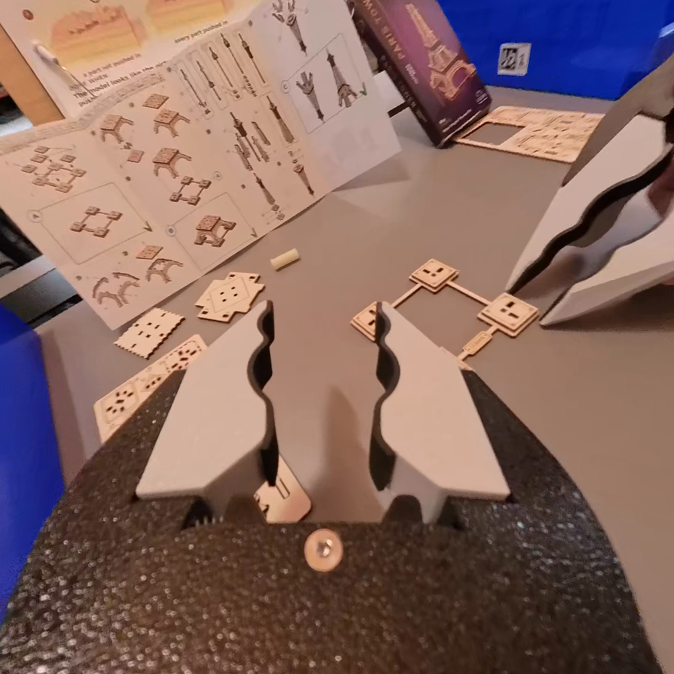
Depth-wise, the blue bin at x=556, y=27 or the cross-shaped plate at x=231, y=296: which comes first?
the cross-shaped plate
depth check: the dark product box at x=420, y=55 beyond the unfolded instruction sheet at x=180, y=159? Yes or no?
yes
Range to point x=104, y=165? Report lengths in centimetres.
26.8 centimetres
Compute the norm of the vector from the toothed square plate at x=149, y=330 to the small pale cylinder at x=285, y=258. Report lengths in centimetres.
13.5 centimetres
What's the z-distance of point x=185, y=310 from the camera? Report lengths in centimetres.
27.6 centimetres
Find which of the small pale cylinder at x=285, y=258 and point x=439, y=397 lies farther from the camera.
the small pale cylinder at x=285, y=258
